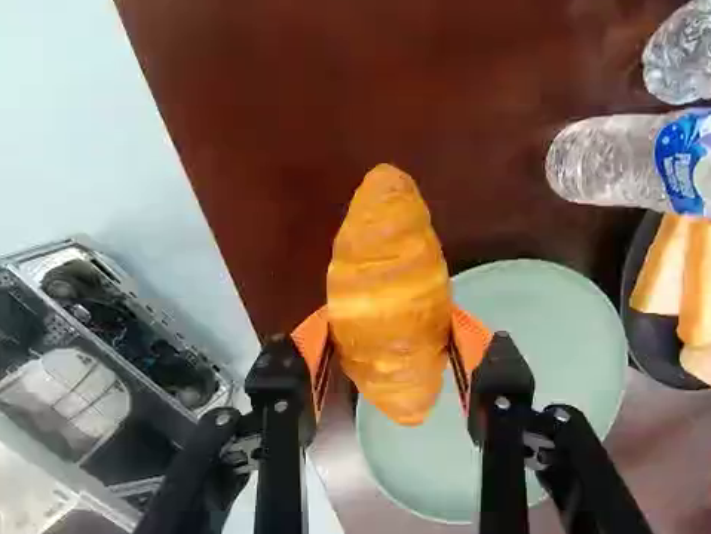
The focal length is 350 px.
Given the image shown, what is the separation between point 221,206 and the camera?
25.6 centimetres

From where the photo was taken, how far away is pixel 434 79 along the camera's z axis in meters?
0.25

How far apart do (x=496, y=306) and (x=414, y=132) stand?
15.6 cm

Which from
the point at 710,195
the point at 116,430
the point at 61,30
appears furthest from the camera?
the point at 61,30

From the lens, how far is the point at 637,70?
0.880 feet

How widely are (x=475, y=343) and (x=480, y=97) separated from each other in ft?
0.64

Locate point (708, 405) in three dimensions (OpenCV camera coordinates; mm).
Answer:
(407, 161, 370)

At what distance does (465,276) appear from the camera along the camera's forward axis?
0.27 metres

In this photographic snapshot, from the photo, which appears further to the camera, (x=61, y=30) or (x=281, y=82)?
(x=61, y=30)

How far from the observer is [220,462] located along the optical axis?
0.12 m

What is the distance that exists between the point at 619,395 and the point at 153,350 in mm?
1018

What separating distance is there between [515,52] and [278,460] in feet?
0.98

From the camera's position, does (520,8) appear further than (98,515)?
No

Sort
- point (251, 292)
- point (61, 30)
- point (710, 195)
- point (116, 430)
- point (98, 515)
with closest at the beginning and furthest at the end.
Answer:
point (710, 195) < point (251, 292) < point (98, 515) < point (116, 430) < point (61, 30)

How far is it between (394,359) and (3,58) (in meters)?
1.18

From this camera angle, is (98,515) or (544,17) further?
(98,515)

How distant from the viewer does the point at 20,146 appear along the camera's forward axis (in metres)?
0.90

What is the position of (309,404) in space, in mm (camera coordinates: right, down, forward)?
(-18, 53, 141)

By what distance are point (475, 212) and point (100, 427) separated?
70.1 cm

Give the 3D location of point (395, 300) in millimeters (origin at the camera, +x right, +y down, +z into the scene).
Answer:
(18, 15, 158)

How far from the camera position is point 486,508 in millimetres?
93

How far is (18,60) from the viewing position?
2.807 feet

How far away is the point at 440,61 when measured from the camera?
250 mm
